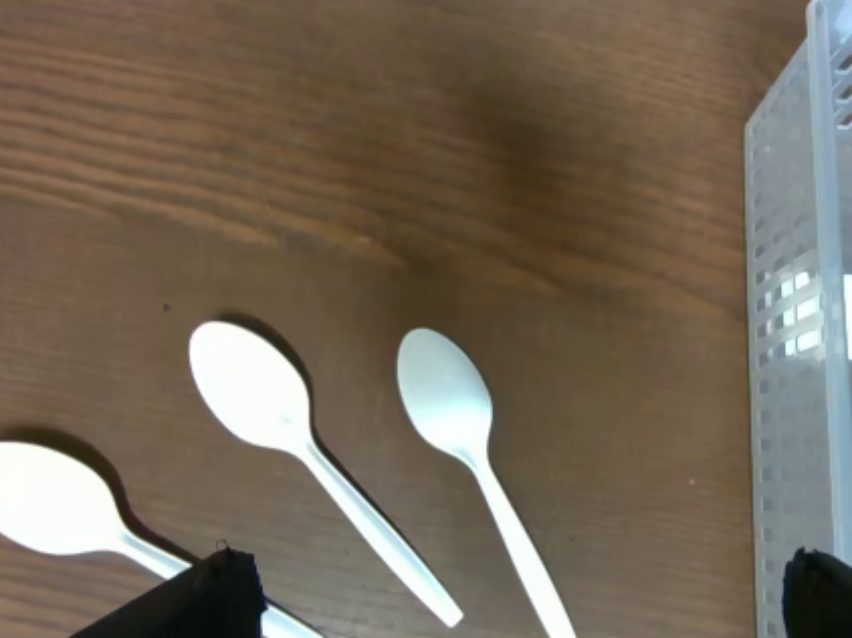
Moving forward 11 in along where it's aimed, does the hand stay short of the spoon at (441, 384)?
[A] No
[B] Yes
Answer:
[A] No
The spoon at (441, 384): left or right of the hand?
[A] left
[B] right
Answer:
[A] left
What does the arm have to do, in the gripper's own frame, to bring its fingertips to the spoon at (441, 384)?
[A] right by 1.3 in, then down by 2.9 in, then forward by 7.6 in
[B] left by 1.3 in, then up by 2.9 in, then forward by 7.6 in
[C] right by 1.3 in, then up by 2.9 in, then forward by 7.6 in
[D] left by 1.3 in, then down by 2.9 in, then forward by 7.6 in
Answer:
[D] left by 1.3 in, then down by 2.9 in, then forward by 7.6 in
